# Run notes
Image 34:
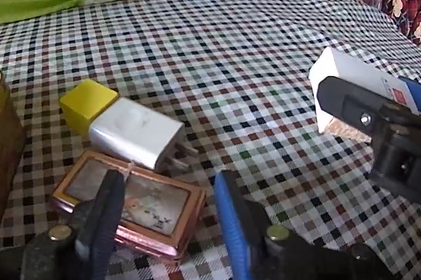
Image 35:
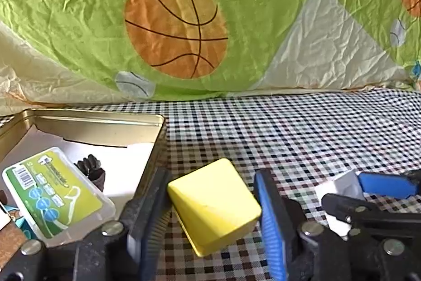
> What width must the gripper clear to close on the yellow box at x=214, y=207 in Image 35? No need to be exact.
about 3 centimeters
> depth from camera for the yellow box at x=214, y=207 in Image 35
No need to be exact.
about 10 centimeters
